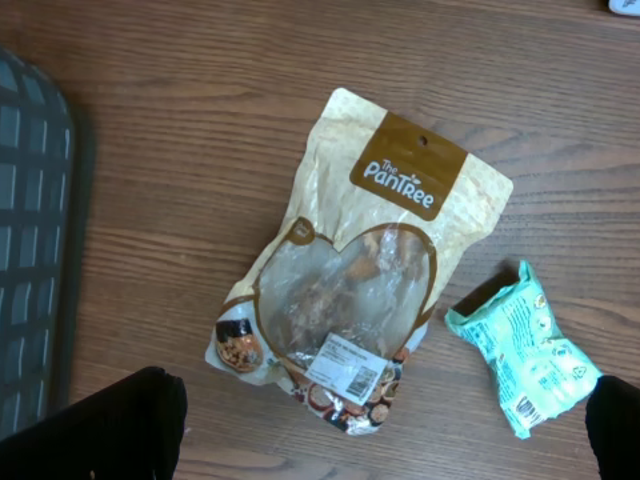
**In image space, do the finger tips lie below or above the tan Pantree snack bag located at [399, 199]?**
Below.

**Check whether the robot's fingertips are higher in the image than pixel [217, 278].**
No.

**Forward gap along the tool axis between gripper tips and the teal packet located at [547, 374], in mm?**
166 millimeters.

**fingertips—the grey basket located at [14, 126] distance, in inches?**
11.1 inches.

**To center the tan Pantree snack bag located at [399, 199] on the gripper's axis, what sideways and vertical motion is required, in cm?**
Right 1.3 centimeters, down 3.6 centimeters.

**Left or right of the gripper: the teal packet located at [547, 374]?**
Right.

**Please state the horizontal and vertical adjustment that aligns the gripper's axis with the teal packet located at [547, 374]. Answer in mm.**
Right 120 millimeters, down 151 millimeters.

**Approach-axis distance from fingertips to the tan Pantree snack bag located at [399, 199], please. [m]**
0.216 meters.

